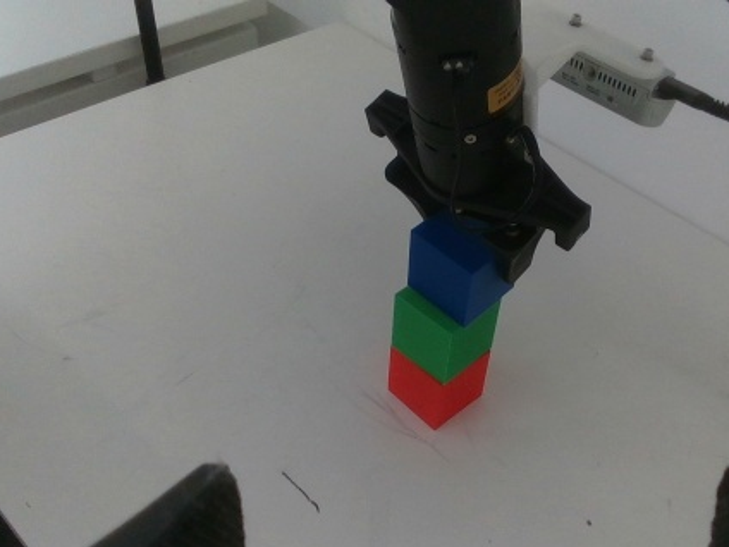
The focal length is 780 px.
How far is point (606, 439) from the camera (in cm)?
57.0
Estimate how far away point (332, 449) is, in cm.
54.0
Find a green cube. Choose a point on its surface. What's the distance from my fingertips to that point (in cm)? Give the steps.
Where the fingertips would meet: pixel (483, 515), depth ≈ 11.9 cm
Green cube: pixel (442, 344), depth ≈ 49.3 cm
Ahead = object depth − fingertip depth = 49.3 − 11.9 = 37.4 cm
Right of the fingertips ≈ -0.5 cm
Down from the fingertips ≈ -0.8 cm
Distance = √(ahead² + right² + down²) = √(37.4² + (-0.5)² + (-0.8)²) = 37.4 cm
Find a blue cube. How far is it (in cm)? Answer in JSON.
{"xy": [458, 281], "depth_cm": 45.3}
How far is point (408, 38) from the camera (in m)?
0.30
